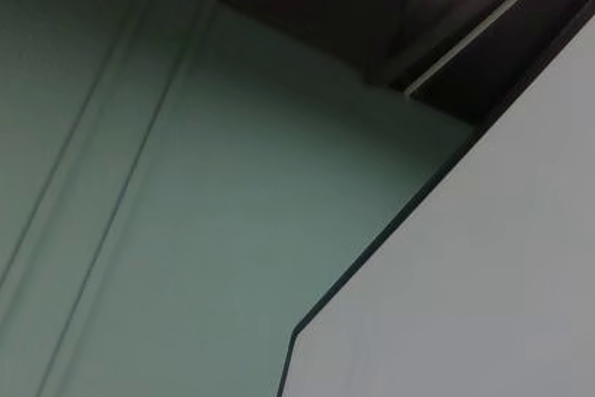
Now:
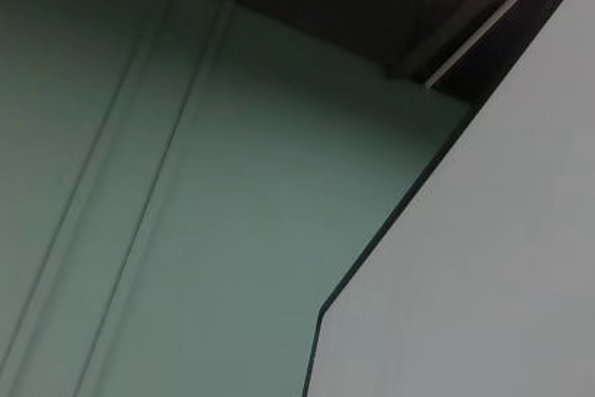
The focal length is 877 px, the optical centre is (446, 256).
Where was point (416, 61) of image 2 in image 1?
[397, 69]
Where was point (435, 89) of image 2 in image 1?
[414, 98]
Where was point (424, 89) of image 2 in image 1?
[403, 97]
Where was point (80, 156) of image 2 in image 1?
[54, 151]
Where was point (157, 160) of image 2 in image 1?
[132, 158]
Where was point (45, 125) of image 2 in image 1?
[19, 118]
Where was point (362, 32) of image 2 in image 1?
[344, 37]
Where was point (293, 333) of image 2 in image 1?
[261, 339]
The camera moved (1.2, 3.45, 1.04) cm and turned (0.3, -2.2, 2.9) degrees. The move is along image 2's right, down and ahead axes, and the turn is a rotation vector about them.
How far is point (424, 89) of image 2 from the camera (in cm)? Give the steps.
In image 1: (403, 97)
Lens distortion: small
Without the rotation = (403, 97) rotated by (-0.3, 2.2, -2.9) degrees = (429, 103)
Parallax in y = 103 - 89 = 14 px
Pixels from centre = 103 - 256 = -153 px
Depth = (focal length * move down - pixels from centre * move ahead) / parallax = (877 * 3.45 - (-153) * 1.04) / 14 = (3025.65 - (-159.12)) / 14 = 3184.77 / 14 = 227.5 cm
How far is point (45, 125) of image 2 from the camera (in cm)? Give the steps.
In image 1: (19, 118)
Lens distortion: too large to triangulate
Estimated depth: about 160.4 cm
